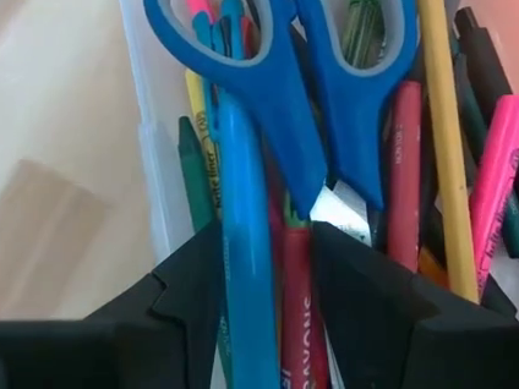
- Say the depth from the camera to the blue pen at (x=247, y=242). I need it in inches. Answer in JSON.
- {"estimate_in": 4.0}
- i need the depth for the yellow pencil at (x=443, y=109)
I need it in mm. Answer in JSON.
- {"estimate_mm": 113}
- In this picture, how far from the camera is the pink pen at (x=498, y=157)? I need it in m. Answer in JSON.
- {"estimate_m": 0.117}
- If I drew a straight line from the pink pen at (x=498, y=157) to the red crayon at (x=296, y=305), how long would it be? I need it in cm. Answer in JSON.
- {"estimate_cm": 7.5}
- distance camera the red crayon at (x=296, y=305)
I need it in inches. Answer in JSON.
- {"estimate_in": 4.1}
